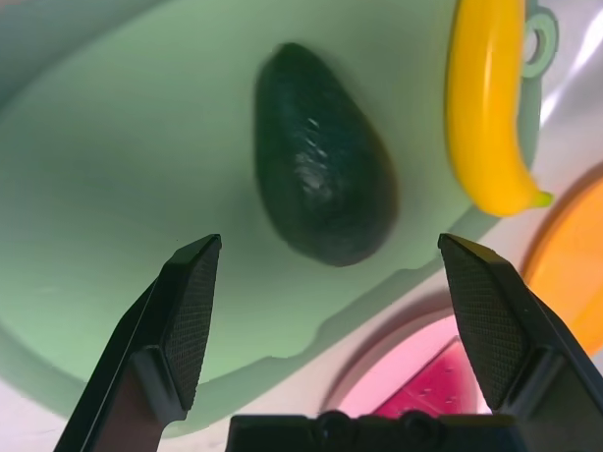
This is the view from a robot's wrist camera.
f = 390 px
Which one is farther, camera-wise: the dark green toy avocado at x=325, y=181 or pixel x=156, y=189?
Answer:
pixel x=156, y=189
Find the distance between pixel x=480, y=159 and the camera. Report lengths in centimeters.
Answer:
approximately 21.4 cm
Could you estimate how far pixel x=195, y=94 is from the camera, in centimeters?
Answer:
approximately 16.8 cm
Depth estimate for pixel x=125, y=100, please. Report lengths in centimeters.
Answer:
approximately 15.9 cm
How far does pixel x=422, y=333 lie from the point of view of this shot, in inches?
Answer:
approximately 10.5 in
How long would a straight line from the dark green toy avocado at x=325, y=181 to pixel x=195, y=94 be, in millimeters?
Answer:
approximately 70 mm
